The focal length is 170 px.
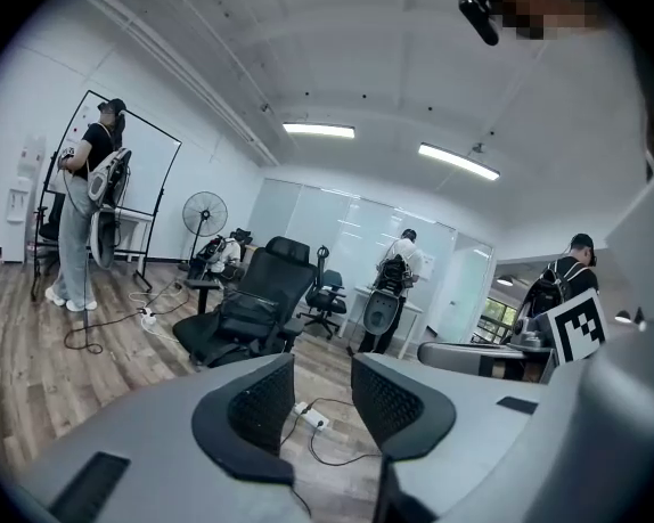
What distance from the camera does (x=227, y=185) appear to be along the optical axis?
10.514 feet

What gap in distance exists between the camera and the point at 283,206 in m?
3.76

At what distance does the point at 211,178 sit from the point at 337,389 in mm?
3900

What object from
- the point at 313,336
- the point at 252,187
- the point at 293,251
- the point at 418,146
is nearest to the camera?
the point at 293,251

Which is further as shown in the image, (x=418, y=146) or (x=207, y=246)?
(x=418, y=146)

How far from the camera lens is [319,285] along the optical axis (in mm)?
2338

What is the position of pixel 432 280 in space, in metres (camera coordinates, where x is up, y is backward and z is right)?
(-0.366, -3.007, 2.031)

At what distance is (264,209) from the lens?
152.17 inches

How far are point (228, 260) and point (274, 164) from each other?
2767 mm

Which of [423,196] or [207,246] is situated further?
[423,196]

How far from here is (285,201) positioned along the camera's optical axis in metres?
3.77

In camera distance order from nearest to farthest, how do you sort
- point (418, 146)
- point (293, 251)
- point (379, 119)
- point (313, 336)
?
point (293, 251)
point (313, 336)
point (379, 119)
point (418, 146)

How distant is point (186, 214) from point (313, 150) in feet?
10.08

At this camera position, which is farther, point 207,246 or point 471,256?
point 471,256

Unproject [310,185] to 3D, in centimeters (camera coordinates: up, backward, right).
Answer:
(171.3, -366.0, -36.6)

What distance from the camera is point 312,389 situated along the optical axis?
3.840 ft

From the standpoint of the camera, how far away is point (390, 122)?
246.6 centimetres

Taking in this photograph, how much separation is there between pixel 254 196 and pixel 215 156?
1.43 meters

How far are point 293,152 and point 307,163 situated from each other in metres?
0.55

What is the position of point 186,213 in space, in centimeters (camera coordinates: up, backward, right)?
(85.2, -245.0, -245.2)

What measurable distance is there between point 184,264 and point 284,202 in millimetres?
2468

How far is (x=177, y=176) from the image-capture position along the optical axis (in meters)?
2.13

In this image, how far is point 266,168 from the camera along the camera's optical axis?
13.010ft
